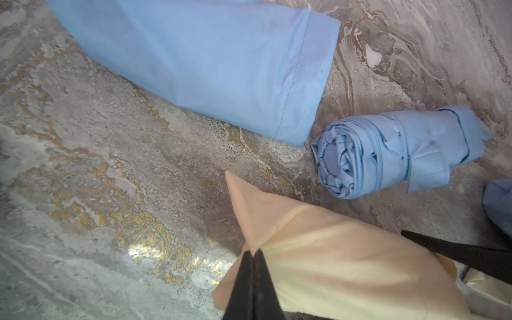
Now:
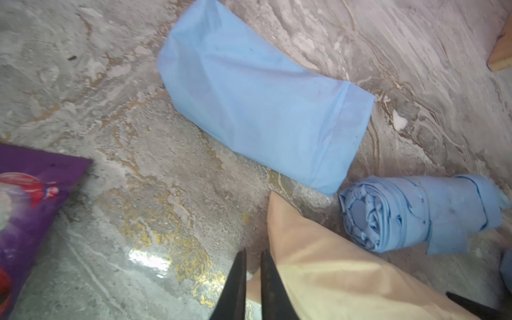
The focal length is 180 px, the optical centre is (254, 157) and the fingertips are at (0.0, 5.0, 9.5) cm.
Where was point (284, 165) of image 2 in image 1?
[242, 116]
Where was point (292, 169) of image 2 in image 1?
[252, 120]
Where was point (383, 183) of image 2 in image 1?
[355, 120]
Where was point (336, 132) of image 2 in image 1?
[299, 69]
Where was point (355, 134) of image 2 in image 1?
[320, 68]
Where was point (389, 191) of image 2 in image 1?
[361, 127]
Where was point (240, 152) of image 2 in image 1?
[189, 107]
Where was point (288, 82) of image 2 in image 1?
[234, 13]
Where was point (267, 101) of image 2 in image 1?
[210, 39]
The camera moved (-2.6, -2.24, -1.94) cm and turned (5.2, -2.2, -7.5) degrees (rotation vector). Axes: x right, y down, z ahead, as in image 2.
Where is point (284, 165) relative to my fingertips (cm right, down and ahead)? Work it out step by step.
Match in image 1: (242, 116)
Lens distortion: small, but non-square pixels can throw off triangulation
Depth by eye ≈ 14.9 cm
Right of the camera = (x − centre x) × depth / focal length = (284 − 254) × 14.9 / 180 = 2.5 cm
Down from the camera = (y − centre y) × depth / focal length = (165 − 157) × 14.9 / 180 = 0.7 cm
Offset = (right, down, depth) − fingertips = (2.5, 0.7, 14.9) − (0.0, 5.0, 9.5) = (2.5, -4.3, 5.4) cm
Is that point where the fingertips would close? no
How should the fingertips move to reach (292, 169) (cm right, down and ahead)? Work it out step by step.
Match in image 1: (252, 120)
Lens distortion: small, but non-square pixels can throw off triangulation
Depth by eye ≈ 15.1 cm
Right of the camera = (x − centre x) × depth / focal length = (292 − 254) × 15.1 / 180 = 3.2 cm
Down from the camera = (y − centre y) × depth / focal length = (169 − 157) × 15.1 / 180 = 1.0 cm
Offset = (right, down, depth) − fingertips = (3.2, 1.0, 15.1) − (0.0, 5.0, 9.5) = (3.2, -4.0, 5.6) cm
Is that point where the fingertips would close? no
